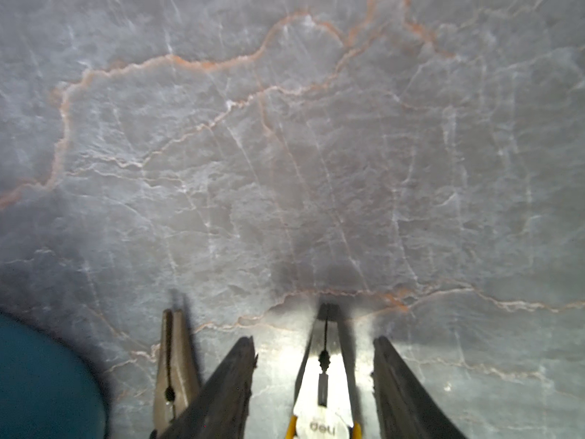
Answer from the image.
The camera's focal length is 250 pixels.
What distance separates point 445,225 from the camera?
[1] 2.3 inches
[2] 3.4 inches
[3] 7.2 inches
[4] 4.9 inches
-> 2
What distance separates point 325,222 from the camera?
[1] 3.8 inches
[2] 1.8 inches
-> 1
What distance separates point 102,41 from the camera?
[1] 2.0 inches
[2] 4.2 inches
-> 2
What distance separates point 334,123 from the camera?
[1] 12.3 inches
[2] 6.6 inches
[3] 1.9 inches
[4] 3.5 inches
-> 4
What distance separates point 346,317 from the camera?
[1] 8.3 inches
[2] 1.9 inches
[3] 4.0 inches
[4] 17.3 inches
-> 3
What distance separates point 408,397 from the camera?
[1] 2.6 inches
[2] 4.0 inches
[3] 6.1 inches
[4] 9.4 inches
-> 1
